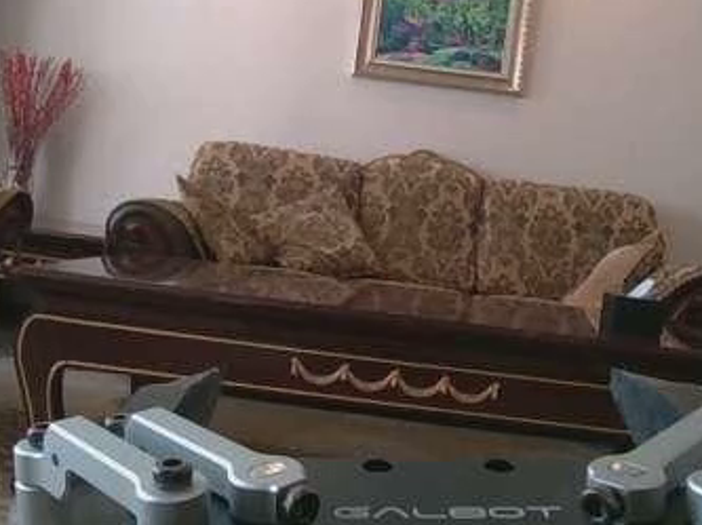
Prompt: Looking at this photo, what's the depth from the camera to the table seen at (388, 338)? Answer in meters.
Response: About 1.812 m

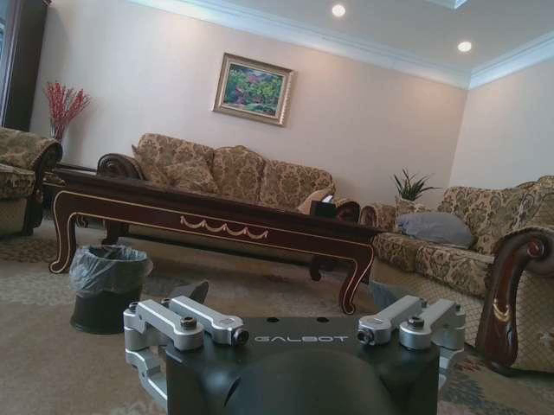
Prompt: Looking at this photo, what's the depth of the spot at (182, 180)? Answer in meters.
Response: About 3.150 m

